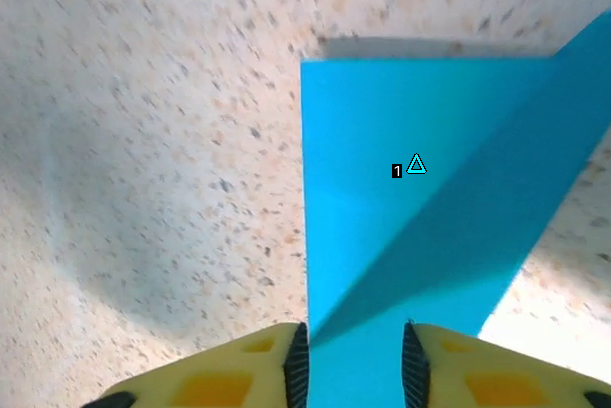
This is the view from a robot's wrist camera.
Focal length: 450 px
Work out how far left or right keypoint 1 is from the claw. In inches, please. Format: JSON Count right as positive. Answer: {"right_in": 0.6}
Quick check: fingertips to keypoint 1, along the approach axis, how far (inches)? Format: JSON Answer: {"estimate_in": 1.6}
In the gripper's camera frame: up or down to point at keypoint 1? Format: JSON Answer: {"estimate": "up"}
